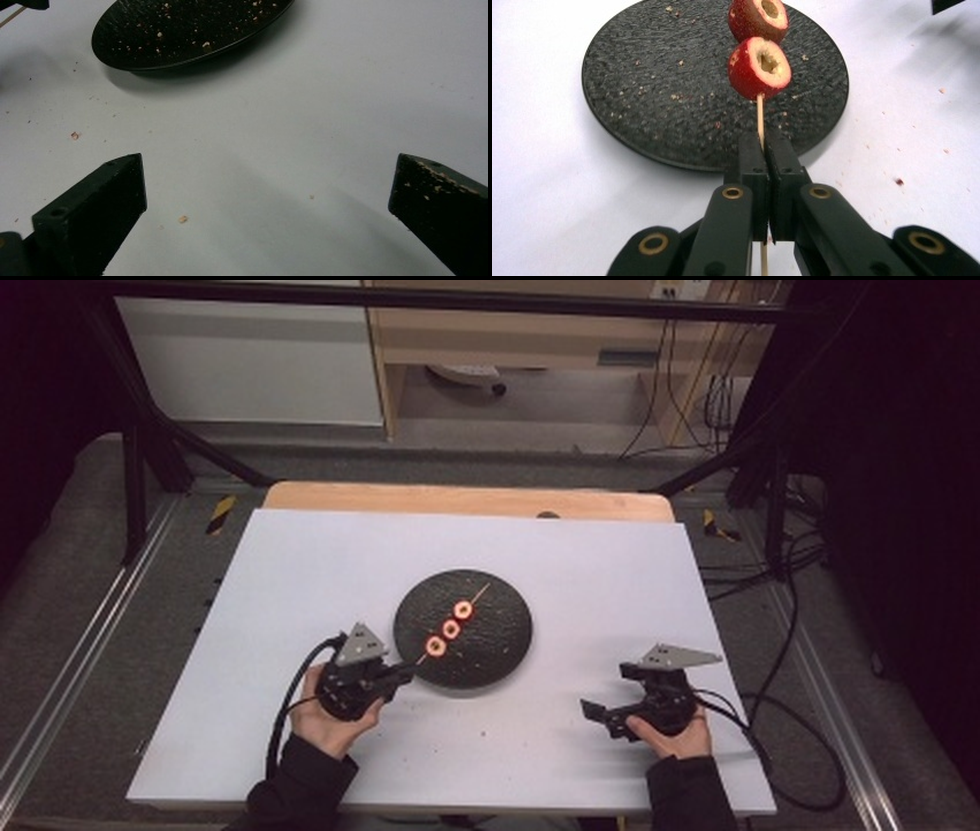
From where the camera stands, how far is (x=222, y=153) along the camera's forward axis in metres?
0.155

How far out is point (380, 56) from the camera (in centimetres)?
17.1

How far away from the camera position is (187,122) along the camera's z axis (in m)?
0.177

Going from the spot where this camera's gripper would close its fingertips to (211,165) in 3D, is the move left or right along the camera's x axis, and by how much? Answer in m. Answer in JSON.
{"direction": "left", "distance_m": 0.028}

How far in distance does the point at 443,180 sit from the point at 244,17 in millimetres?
201

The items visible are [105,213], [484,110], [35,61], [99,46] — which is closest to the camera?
[105,213]

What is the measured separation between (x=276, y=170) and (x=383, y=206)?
5.4cm

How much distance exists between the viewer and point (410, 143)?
13.1 centimetres

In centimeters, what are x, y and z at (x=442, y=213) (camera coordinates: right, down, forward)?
(5.4, 2.1, 6.8)

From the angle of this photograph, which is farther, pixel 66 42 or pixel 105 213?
pixel 66 42

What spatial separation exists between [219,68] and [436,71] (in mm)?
149

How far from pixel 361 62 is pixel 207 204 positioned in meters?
0.139

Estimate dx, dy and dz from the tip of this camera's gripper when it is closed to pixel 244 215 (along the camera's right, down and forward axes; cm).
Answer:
(-0.8, 3.3, 1.6)

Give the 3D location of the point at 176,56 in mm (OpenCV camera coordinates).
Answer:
(-52, -63, 195)

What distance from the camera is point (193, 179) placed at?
149mm

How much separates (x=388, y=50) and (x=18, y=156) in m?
0.290

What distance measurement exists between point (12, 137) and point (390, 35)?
31.7 centimetres

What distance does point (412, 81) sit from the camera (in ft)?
0.503

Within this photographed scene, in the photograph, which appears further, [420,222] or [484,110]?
[484,110]

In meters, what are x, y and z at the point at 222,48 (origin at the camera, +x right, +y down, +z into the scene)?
(-0.015, -0.064, 0.179)

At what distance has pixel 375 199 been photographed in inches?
4.66

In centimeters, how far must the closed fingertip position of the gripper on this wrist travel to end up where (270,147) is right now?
3.7

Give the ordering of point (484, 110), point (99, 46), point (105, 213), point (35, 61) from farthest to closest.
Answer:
1. point (35, 61)
2. point (99, 46)
3. point (484, 110)
4. point (105, 213)

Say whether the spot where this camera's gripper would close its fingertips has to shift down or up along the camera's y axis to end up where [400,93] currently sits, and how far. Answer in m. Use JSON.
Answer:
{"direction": "up", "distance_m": 0.033}

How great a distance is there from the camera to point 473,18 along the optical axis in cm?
17.1

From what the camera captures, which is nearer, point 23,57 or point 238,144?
point 238,144

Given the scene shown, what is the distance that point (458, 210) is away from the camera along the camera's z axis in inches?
2.49
